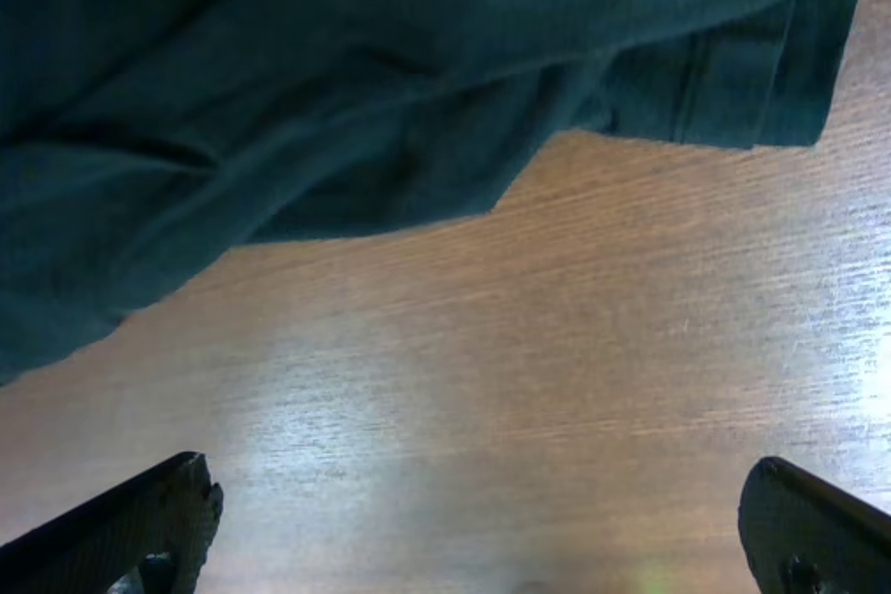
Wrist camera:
To line the gripper up with the cloth @ column 185, row 109, it needs to move 12 cm to the left.
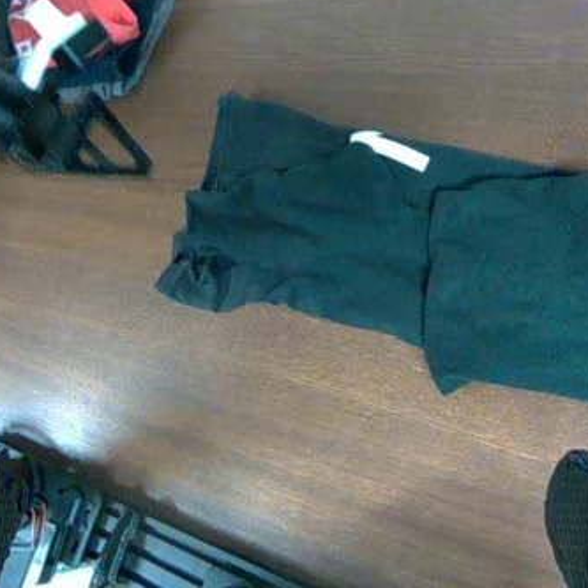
To line the gripper up with the dark grey-green cloth garment @ column 461, row 258, it needs to move 14 cm to the right.
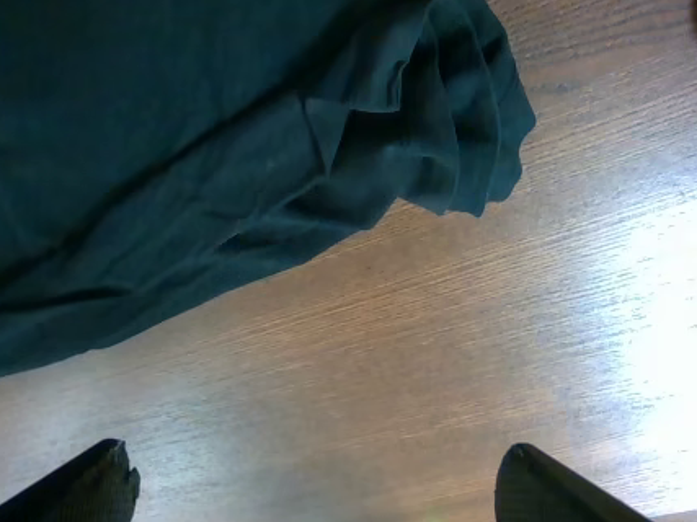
To line the gripper up with the dark cloth @ column 92, row 149, it needs to move 13 cm to the left.
